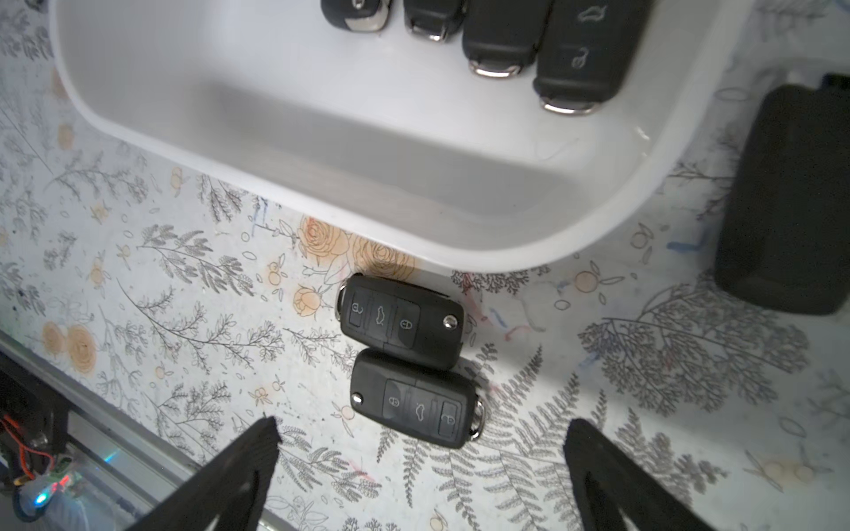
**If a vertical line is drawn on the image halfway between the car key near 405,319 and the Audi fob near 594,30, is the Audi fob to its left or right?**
Right.

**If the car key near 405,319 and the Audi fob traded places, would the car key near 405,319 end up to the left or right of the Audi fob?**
Right.

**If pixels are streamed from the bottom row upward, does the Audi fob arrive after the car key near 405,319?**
Yes.

